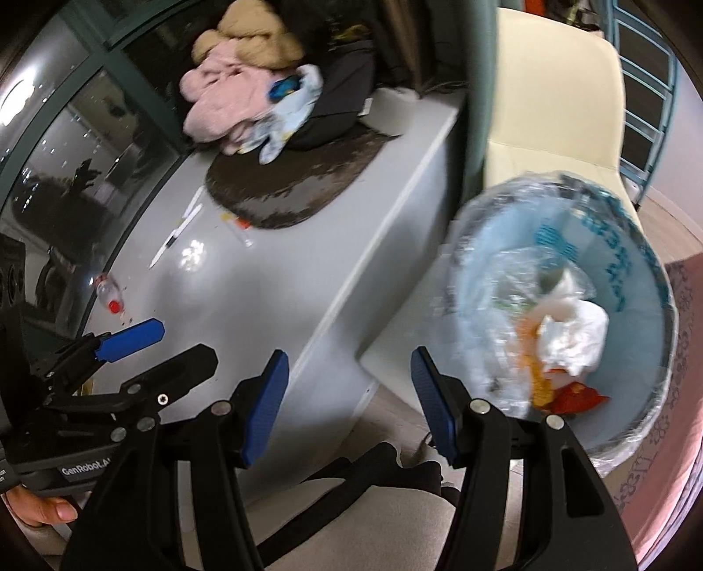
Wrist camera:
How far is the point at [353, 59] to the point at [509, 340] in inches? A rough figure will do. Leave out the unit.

16

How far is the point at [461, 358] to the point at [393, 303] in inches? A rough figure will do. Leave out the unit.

16

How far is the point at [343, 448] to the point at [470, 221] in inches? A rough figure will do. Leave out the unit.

33

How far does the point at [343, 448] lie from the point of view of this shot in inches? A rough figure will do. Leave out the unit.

31

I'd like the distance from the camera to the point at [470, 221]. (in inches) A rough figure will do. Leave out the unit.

8

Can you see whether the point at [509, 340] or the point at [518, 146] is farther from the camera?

point at [518, 146]

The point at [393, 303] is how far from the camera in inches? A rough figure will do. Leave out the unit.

23

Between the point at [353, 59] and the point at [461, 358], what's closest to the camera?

point at [461, 358]

